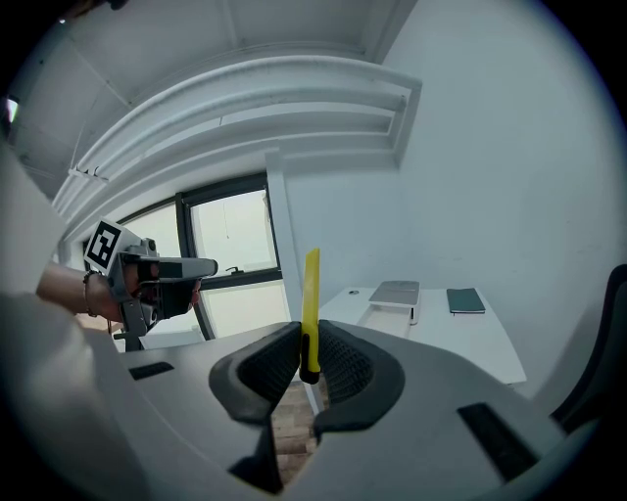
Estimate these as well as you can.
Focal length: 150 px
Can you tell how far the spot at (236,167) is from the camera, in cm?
98.1 centimeters
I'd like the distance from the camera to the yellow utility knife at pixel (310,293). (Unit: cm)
11.4 centimeters
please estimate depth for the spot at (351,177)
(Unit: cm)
100.9 centimeters
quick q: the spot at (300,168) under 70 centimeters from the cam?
no
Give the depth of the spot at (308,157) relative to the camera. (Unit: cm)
97.1 centimeters
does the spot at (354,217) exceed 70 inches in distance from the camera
no
